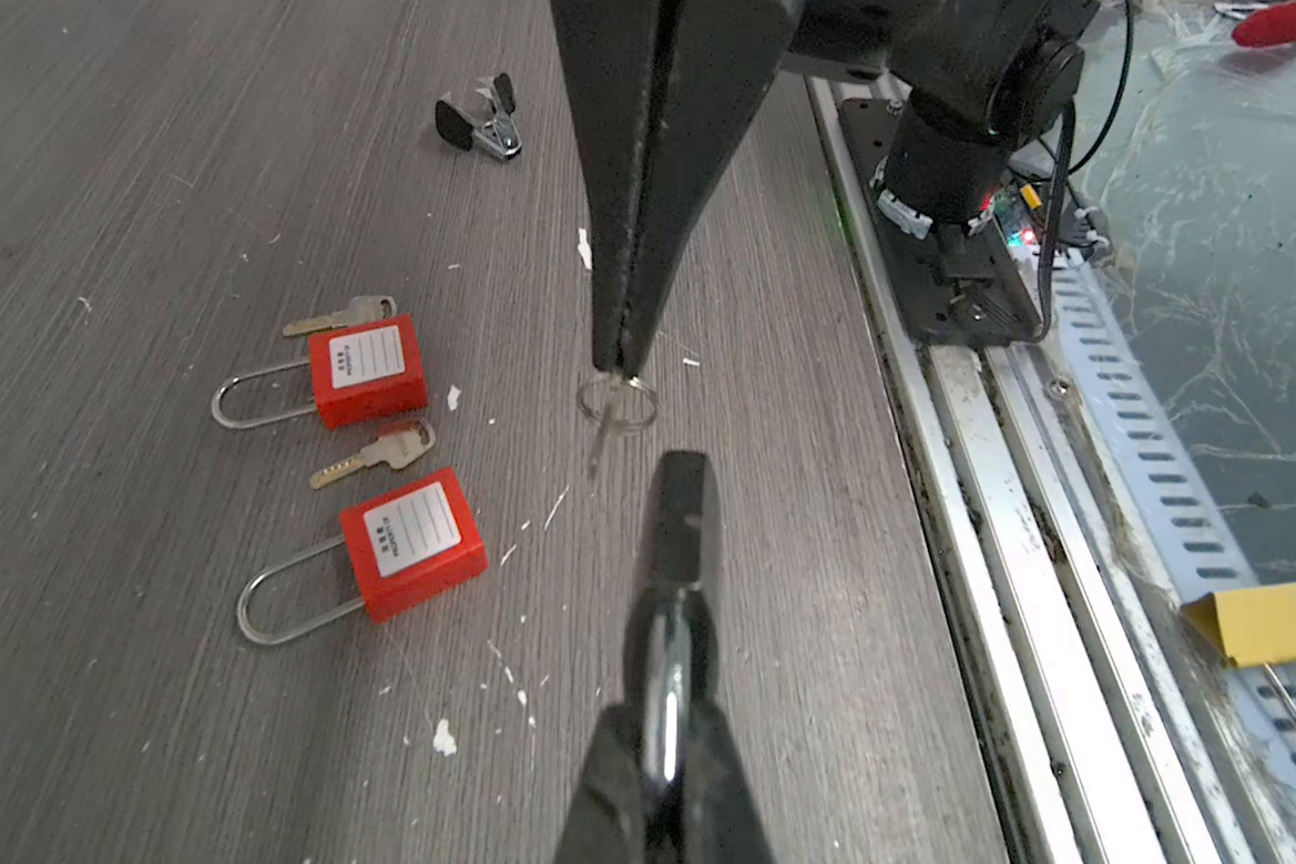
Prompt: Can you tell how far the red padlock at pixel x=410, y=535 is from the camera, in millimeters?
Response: 283

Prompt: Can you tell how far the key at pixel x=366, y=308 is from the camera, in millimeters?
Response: 376

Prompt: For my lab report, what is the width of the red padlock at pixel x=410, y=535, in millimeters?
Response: 34

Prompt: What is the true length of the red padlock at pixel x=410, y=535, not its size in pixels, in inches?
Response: 3.7

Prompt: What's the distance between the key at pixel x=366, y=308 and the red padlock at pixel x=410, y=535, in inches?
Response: 5.3

